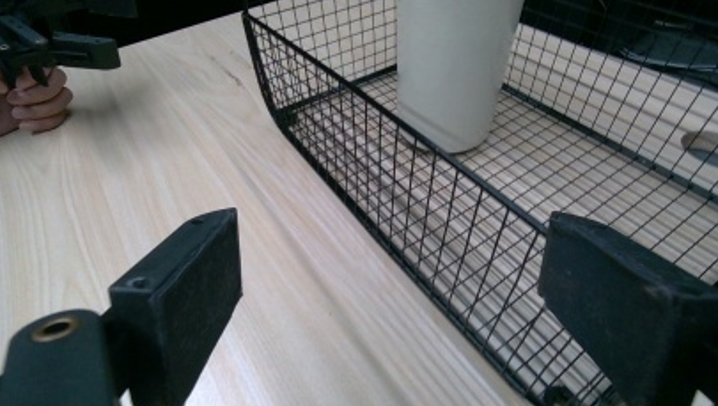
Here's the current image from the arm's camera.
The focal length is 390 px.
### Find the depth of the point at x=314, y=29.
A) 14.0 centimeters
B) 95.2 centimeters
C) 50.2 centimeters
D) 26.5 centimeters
C

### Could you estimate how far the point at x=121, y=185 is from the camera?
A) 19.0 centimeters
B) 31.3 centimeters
B

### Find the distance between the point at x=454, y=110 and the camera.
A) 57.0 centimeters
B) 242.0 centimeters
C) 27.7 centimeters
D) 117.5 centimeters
C

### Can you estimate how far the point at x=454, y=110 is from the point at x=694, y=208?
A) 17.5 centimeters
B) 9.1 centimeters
A

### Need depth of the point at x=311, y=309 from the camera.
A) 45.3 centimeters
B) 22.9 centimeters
B

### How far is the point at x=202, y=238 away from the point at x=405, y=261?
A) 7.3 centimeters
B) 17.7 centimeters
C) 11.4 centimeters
B

